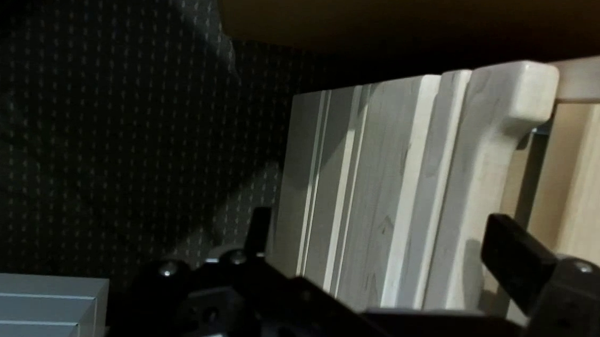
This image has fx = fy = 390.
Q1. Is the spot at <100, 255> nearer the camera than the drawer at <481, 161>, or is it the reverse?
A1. The drawer at <481, 161> is the nearer one.

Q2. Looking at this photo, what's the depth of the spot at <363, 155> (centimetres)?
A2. It's about 34.1 cm away.

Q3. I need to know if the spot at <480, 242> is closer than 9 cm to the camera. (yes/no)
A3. no

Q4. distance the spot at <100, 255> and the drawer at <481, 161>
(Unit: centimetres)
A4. Close to 87.1 cm.

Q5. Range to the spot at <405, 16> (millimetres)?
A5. 423 mm from the camera.

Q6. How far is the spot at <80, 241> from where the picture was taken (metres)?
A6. Somewhere near 0.845 m.

